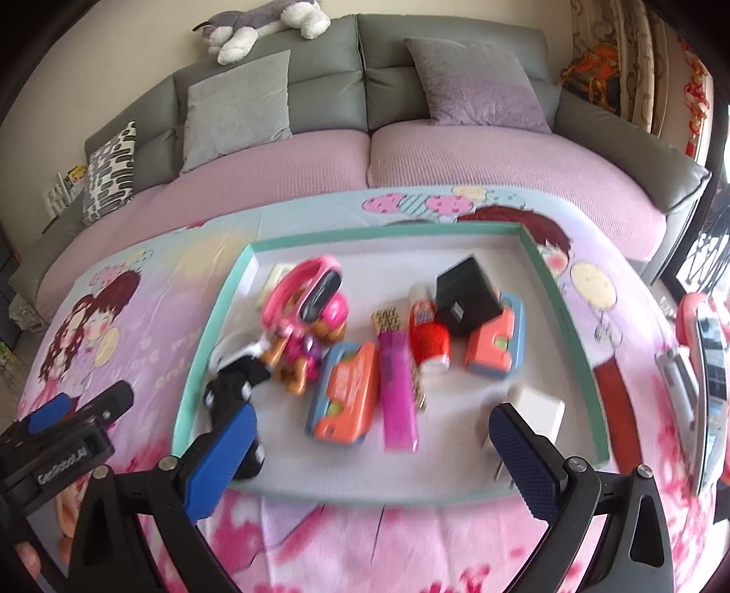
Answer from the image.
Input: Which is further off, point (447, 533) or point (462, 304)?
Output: point (462, 304)
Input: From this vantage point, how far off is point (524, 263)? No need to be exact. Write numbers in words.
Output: two hundred forty-two millimetres
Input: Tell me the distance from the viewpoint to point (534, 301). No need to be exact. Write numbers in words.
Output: two hundred eighteen millimetres
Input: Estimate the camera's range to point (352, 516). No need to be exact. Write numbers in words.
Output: one hundred forty-two millimetres
